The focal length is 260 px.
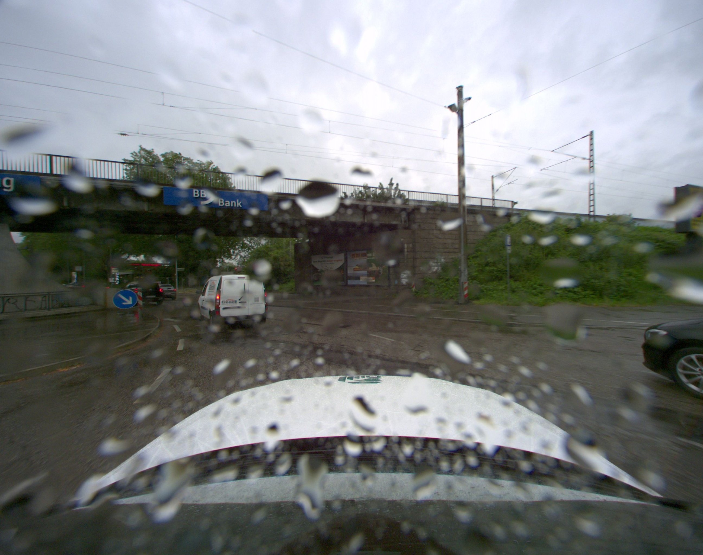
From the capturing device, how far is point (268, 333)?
835 centimetres

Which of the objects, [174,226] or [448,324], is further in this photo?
[174,226]

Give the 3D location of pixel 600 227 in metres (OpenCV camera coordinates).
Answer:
(17.62, -3.43, 18.96)

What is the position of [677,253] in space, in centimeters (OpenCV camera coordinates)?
(2064, -141, 1689)

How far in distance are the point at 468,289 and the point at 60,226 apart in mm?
27512

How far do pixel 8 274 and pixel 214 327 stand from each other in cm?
1312

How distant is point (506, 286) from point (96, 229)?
2671cm

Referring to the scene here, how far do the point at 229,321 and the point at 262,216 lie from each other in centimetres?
957

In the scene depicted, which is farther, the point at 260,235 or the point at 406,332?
the point at 260,235

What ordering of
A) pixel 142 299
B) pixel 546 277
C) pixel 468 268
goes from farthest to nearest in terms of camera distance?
pixel 468 268 > pixel 546 277 > pixel 142 299

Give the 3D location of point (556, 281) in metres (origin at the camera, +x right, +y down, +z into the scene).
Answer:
(10.57, 0.32, 13.89)

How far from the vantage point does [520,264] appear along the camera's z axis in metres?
15.6

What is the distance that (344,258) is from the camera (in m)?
21.0

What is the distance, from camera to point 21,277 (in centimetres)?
1273

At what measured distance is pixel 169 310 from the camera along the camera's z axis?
8811 millimetres

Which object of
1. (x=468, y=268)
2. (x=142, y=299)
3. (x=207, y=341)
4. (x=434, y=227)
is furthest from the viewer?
(x=434, y=227)

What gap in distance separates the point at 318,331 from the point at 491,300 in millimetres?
10097

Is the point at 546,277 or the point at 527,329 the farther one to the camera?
the point at 546,277

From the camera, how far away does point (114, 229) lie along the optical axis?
18401mm

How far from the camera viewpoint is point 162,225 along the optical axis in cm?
1730

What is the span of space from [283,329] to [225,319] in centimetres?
176

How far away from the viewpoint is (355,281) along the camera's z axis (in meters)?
20.3

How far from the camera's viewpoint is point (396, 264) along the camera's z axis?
18359 mm
